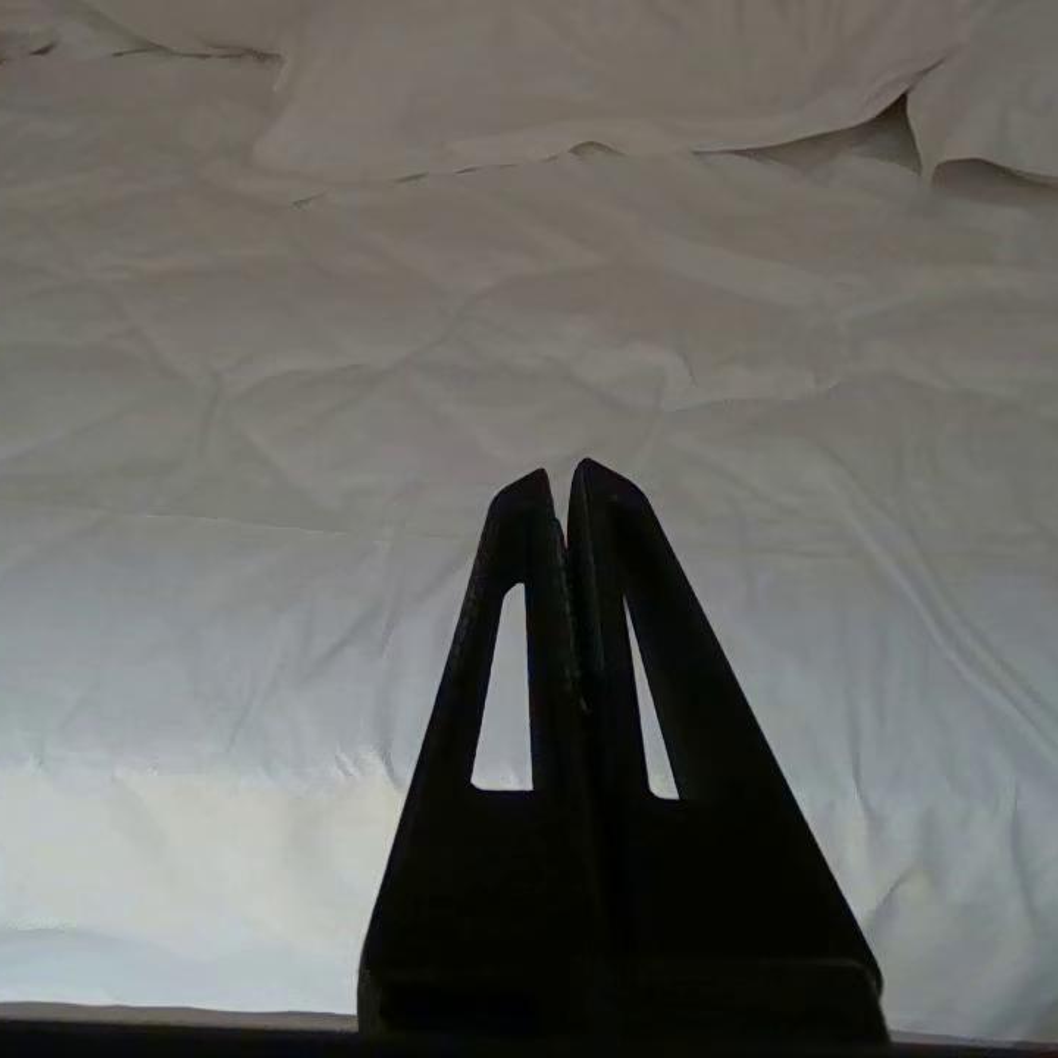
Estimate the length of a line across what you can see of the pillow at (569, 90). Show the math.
Physical size ≈ 59.4 cm
Endpoints: (276, 90), (904, 90)
Apparent size = 904 − 276 = 628 px
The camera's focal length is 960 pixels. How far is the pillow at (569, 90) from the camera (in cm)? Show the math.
Depth = focal length × physical size / apparent size = 960 × 59.4 / 628 = 90.8 cm
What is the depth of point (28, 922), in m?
0.584
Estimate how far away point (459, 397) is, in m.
0.658
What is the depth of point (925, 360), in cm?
68.1
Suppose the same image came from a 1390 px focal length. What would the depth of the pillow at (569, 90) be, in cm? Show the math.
Depth = focal length × physical size / apparent size = 1390 × 59.4 / 628 = 131.5 cm
